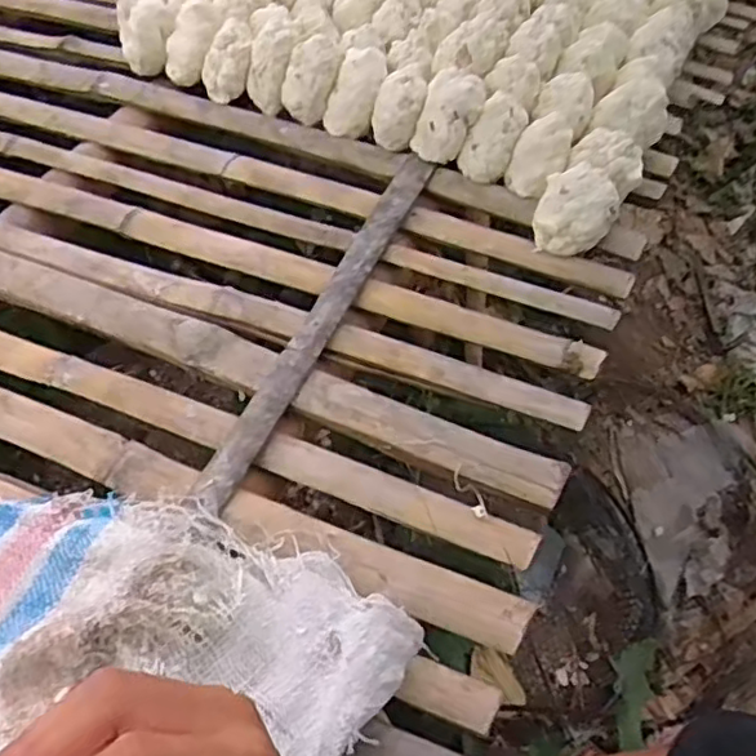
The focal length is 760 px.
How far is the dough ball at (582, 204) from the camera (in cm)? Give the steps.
Edge pixels: (576, 165), (575, 255)
True size: about 9.5 cm
Size in pixels = sqrt((576 - 575)^2 + (255 - 165)^2) = 90 px
Depth = focal length * true size / size in pixels = 760 * 9.5 / 90 = 80.2 cm
